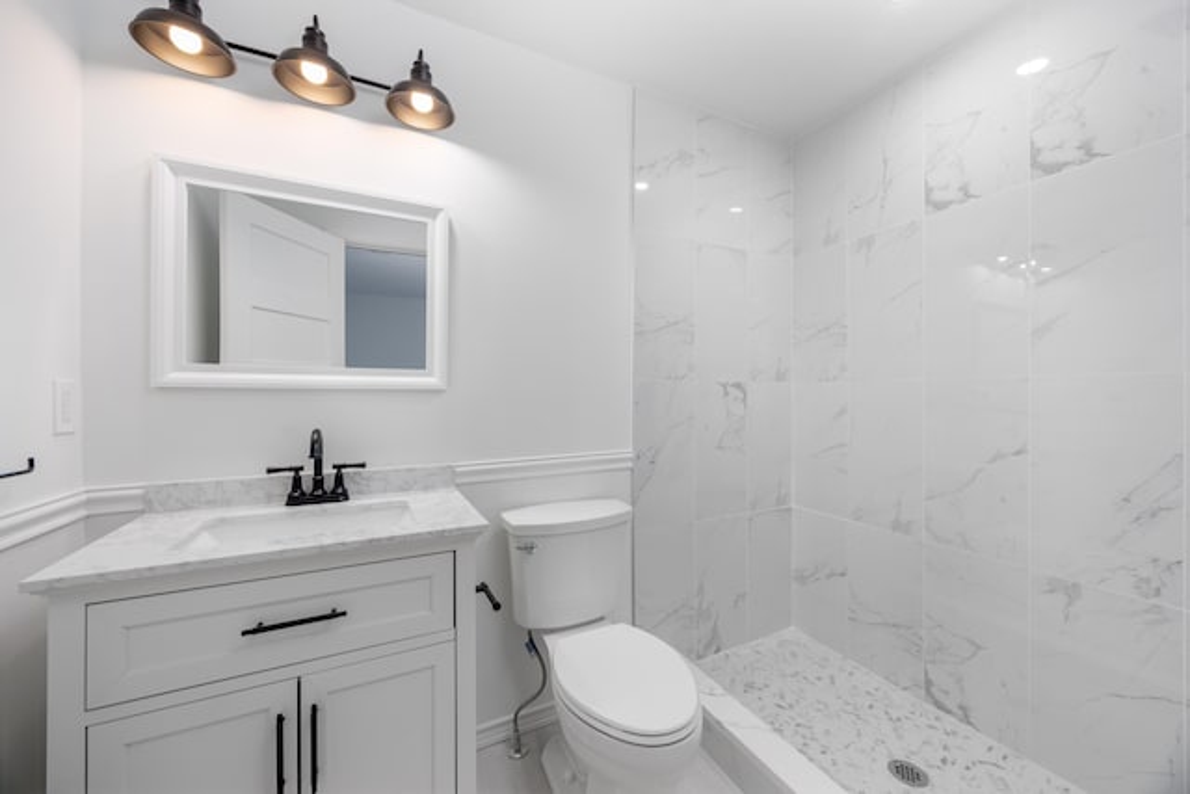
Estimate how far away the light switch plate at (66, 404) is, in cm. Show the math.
Edges: (65, 379), (65, 435)
Real size ≈ 13.6 cm
Size in the image = 435 - 379 = 56 px
Focal length ≈ 470 px
Distance = focal length × real size / size in the image = 470 × 13.6 / 56 = 114.1 cm
